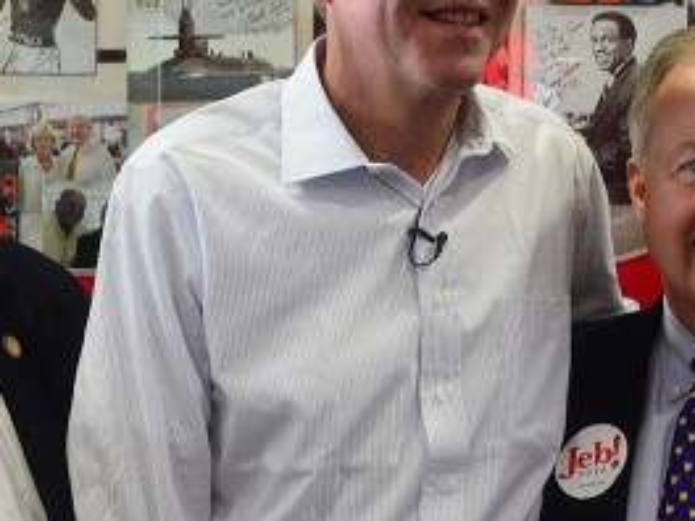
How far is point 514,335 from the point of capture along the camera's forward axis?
1.70 metres

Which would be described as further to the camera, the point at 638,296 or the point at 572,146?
the point at 638,296

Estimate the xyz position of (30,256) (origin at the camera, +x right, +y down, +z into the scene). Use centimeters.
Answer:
(-48, -1, 204)

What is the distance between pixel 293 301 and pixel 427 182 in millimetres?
240

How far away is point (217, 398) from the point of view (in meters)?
1.65

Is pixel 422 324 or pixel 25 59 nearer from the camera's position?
pixel 422 324

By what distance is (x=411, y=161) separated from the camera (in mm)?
1738

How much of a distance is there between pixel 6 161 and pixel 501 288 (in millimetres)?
998

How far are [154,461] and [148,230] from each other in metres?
0.28

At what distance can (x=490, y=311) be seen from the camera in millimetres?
1685

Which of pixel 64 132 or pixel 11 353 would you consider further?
pixel 64 132

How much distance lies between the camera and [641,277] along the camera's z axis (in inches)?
88.6

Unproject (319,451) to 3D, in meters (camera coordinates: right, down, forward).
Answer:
(-0.03, 0.22, 1.61)

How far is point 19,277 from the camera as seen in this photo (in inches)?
76.9

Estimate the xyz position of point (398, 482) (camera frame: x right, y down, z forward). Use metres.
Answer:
(0.06, 0.26, 1.62)

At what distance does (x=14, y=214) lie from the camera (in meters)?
2.31

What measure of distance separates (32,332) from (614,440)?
0.79 m

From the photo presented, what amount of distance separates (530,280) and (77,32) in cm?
99

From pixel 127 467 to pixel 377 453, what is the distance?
0.97 ft

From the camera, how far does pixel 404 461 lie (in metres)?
1.62

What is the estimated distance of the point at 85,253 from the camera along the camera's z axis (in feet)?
7.59
